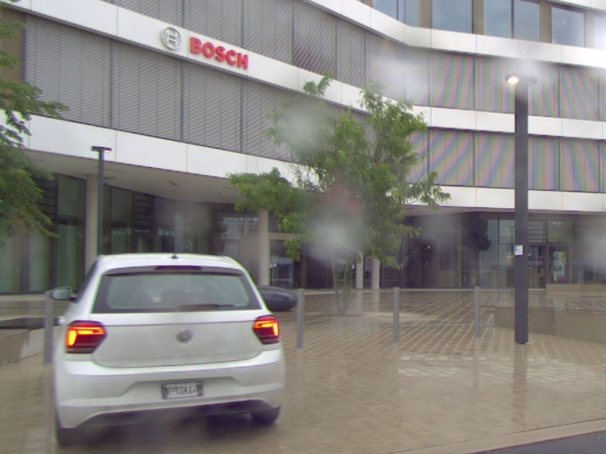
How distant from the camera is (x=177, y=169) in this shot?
26119 mm

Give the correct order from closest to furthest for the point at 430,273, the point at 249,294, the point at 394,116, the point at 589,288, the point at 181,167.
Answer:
the point at 249,294 < the point at 394,116 < the point at 181,167 < the point at 589,288 < the point at 430,273

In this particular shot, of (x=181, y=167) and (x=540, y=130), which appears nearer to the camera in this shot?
(x=181, y=167)

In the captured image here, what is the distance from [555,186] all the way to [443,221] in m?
9.20

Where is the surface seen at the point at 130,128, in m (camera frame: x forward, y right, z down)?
(24.72, -6.01, -3.40)

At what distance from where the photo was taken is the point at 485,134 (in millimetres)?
35199

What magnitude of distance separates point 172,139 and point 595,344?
61.2 ft

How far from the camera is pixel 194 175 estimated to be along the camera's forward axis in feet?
90.4

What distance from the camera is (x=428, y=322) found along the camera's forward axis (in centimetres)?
1321

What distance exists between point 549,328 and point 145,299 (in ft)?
29.5

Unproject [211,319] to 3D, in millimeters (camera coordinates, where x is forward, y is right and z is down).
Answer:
(5055, -673, 682)

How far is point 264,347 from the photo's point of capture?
522 cm

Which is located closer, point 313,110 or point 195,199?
point 313,110

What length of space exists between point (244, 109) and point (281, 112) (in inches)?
440

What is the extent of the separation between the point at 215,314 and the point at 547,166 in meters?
34.2

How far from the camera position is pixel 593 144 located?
35.9 m

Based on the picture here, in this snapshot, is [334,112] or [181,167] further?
[181,167]

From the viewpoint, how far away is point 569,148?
35.9m

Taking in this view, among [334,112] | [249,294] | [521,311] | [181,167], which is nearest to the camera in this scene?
[249,294]

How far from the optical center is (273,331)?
17.3 feet

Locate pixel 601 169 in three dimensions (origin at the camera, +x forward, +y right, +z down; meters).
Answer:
(35.94, 17.96, -3.48)

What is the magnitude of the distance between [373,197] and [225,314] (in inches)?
415

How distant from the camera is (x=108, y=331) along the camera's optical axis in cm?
488
